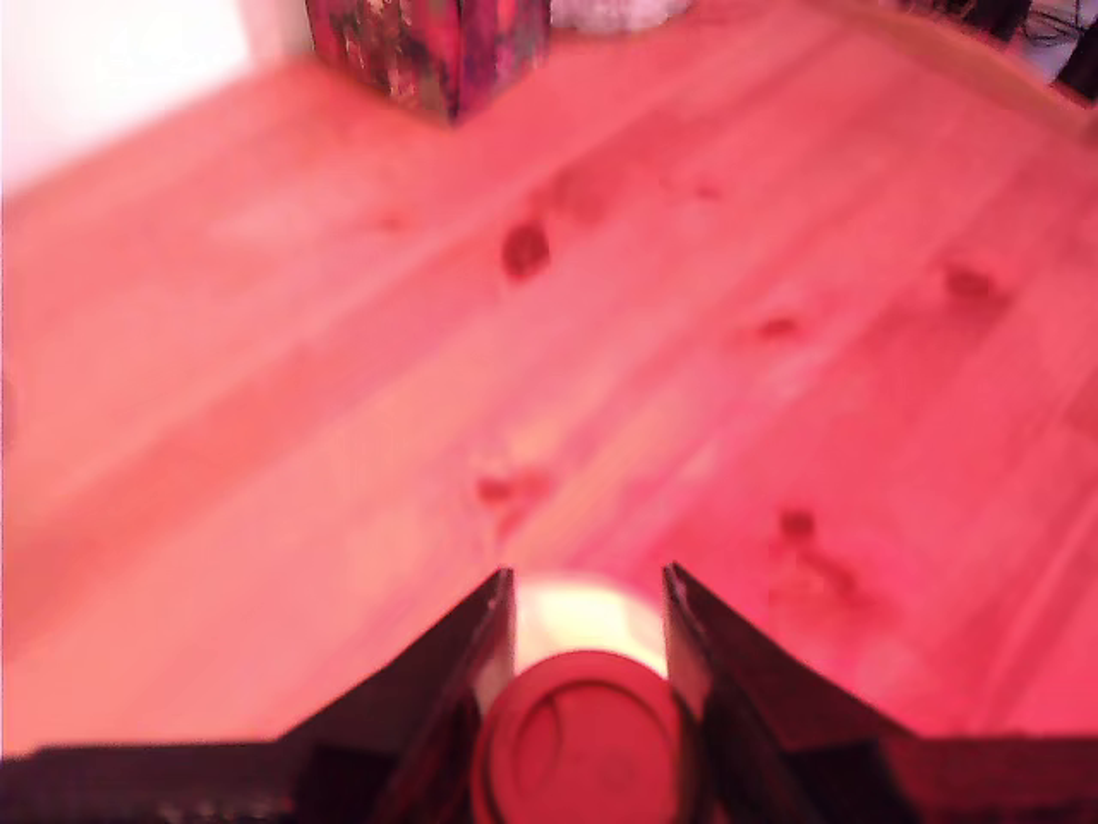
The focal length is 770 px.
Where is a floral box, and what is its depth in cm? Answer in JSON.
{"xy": [431, 42], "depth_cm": 44.1}
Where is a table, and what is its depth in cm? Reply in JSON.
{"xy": [772, 344], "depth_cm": 38.7}
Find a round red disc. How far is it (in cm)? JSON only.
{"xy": [582, 740], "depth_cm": 8.5}
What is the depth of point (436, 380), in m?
0.369
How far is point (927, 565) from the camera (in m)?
0.325
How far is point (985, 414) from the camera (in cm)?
36.8
